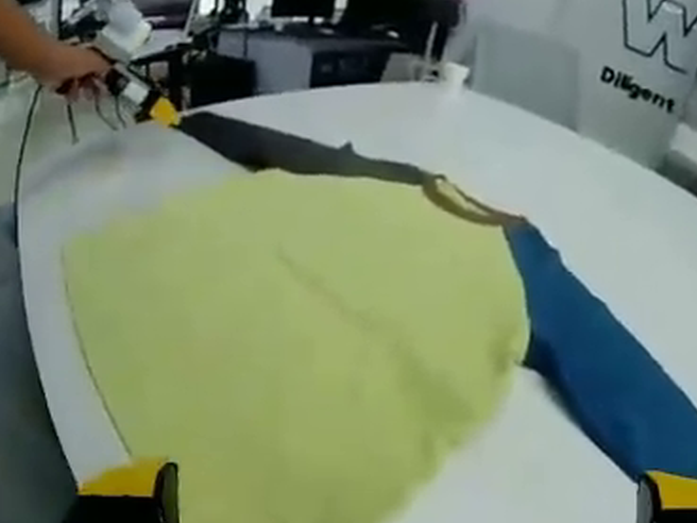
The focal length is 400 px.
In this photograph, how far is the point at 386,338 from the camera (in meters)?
0.270

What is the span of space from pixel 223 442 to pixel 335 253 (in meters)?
0.190

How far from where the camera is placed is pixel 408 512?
0.175 metres

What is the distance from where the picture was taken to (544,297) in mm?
320

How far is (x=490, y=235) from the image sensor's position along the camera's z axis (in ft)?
1.294

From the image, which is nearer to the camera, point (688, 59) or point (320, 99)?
point (320, 99)

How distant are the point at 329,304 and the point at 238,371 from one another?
8.6cm

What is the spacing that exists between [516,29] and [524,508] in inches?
56.40

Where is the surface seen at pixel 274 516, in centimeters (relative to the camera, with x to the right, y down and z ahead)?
(-4.0, 12.4, 16.7)

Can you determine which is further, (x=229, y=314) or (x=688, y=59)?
(x=688, y=59)

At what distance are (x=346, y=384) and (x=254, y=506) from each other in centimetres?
9.5

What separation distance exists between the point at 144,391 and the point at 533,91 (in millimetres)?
1396

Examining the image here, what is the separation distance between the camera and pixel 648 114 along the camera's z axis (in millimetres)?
1864

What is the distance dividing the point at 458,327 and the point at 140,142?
0.542 metres

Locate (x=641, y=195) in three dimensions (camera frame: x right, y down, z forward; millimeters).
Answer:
(556, -141, 615)

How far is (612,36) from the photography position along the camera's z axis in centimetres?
184.5

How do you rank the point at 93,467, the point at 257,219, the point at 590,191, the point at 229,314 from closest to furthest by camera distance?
1. the point at 93,467
2. the point at 229,314
3. the point at 257,219
4. the point at 590,191

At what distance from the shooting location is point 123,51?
0.416 metres

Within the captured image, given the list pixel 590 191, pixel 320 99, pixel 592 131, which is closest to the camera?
pixel 590 191

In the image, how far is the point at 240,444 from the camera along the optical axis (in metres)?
0.198

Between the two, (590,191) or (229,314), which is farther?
(590,191)

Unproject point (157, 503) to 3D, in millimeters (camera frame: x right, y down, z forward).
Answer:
(-49, 57, 77)

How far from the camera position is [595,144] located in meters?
0.878
